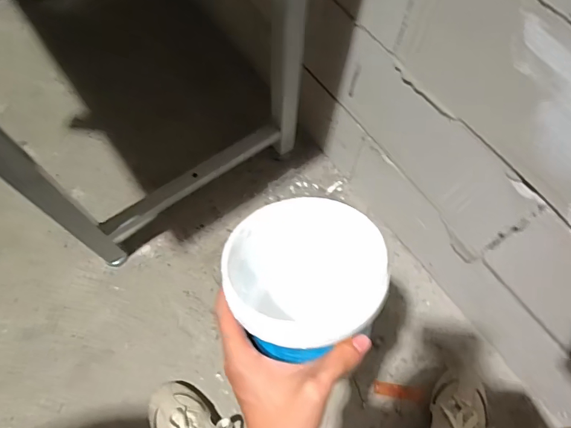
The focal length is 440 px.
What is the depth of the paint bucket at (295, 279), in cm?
37.8
